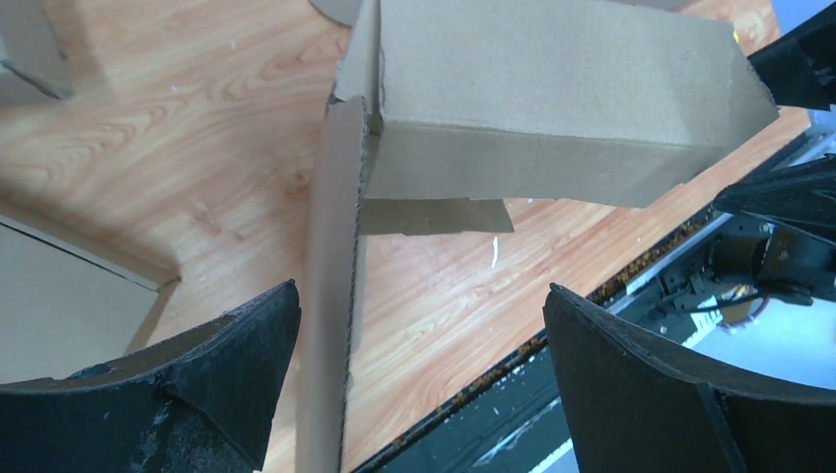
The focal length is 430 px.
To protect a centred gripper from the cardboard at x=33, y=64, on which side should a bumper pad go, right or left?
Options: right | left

left

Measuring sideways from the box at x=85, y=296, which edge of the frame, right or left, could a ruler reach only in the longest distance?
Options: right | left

right

